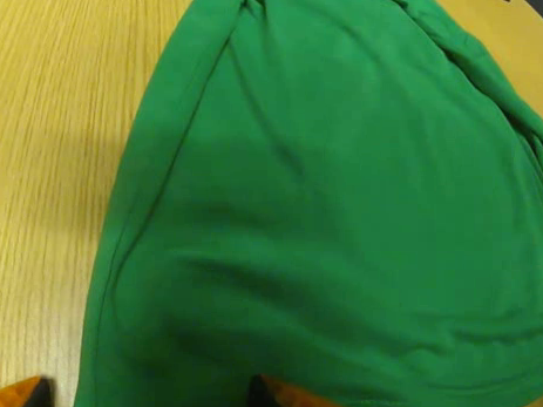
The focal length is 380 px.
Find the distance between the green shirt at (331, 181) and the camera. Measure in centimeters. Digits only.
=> 16.7
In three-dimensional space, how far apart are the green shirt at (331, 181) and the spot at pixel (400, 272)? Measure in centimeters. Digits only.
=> 5.6
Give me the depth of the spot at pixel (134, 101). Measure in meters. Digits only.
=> 0.156
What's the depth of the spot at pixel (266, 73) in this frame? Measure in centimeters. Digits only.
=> 18.5
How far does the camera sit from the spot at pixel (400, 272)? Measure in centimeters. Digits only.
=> 16.0
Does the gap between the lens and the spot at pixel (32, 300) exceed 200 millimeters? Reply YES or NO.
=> NO
